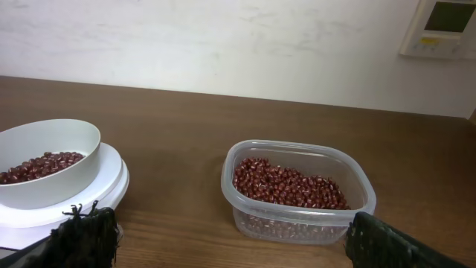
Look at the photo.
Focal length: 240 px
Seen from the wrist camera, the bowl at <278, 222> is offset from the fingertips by 43 mm right.
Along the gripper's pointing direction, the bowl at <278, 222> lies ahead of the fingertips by 115 mm.
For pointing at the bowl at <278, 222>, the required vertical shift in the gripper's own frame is down.
